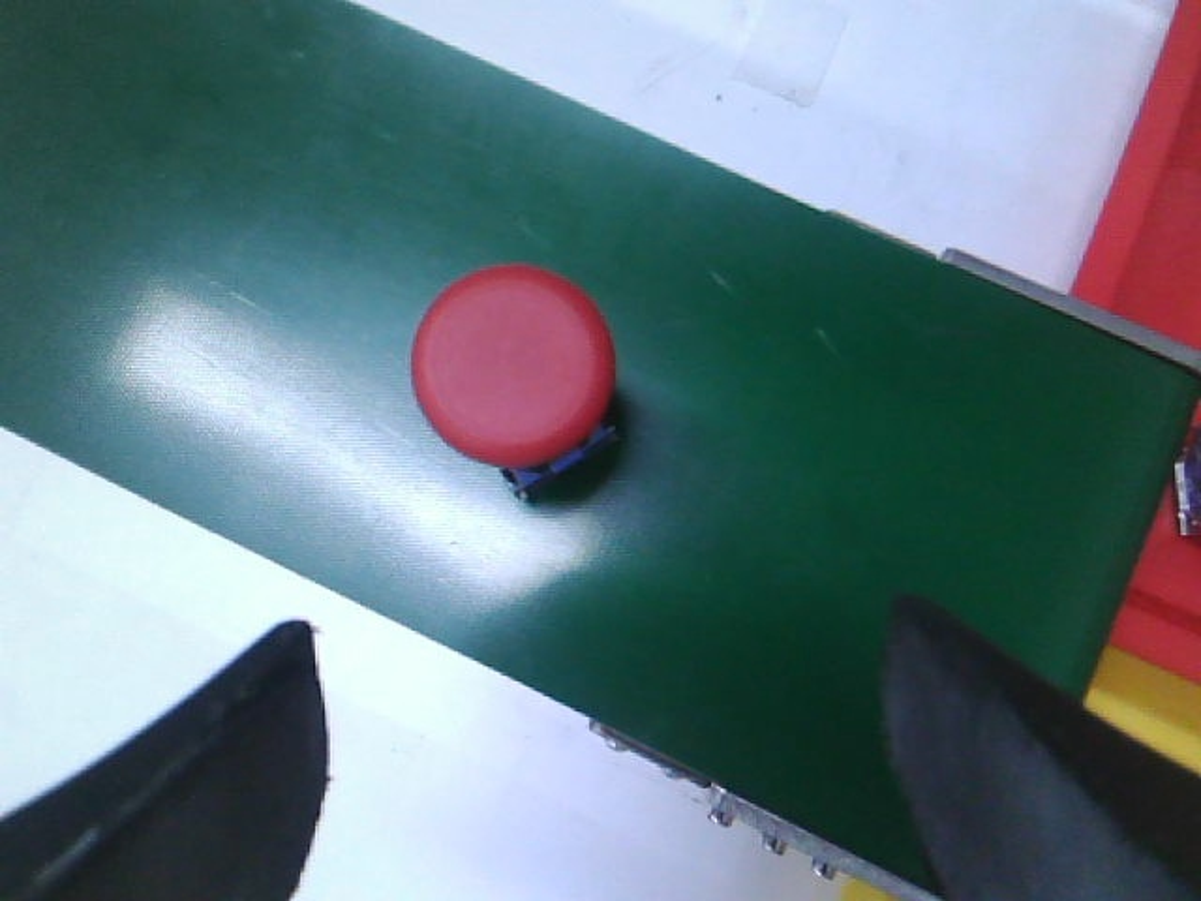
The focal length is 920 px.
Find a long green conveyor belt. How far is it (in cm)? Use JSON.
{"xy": [248, 186], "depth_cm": 25.6}
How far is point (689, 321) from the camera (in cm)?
25.0
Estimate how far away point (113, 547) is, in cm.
31.4
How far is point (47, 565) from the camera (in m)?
0.312
